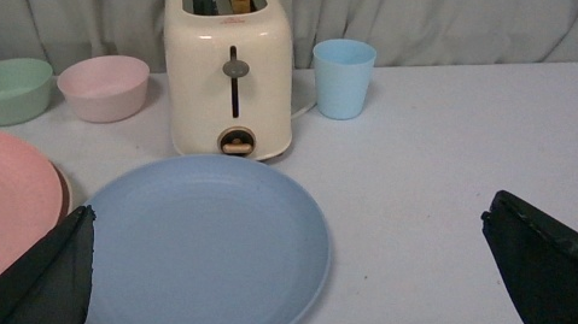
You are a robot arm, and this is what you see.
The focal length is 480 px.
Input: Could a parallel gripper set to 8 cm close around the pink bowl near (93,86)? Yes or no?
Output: No.
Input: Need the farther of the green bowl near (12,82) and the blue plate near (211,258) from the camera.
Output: The green bowl.
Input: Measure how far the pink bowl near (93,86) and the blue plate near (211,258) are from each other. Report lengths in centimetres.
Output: Approx. 34.8 cm.
